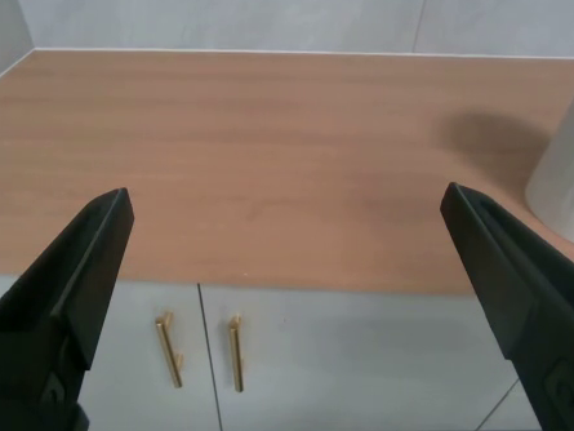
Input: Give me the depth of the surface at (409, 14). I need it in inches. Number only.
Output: 33.0
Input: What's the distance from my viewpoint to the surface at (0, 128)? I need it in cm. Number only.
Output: 60.6
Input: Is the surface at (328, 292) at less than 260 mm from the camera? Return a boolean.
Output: False
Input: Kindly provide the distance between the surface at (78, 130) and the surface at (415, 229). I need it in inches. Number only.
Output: 19.4
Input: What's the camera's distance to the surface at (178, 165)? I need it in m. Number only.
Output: 0.549
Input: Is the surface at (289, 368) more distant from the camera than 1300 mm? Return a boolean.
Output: False
